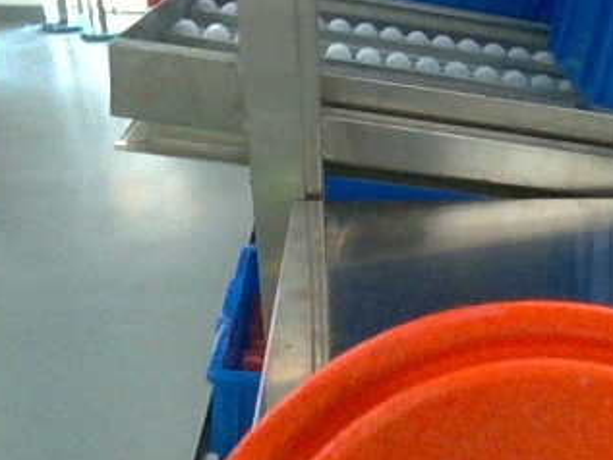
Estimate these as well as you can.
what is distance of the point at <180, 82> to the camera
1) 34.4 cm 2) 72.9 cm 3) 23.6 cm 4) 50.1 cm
2
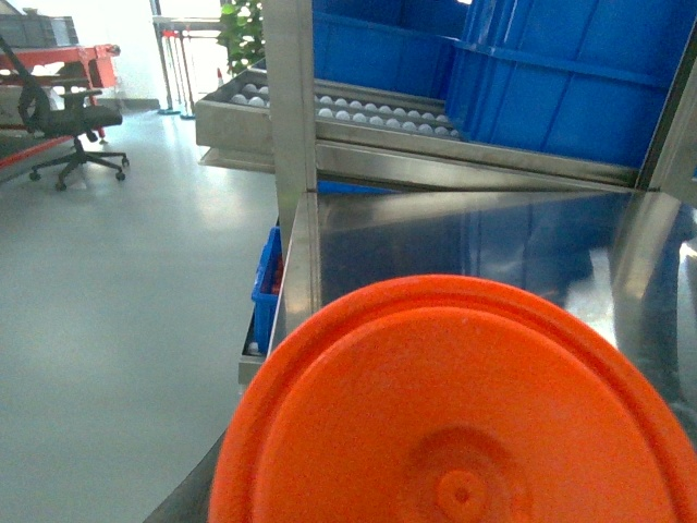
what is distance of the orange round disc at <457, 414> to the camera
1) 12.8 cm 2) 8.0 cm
2
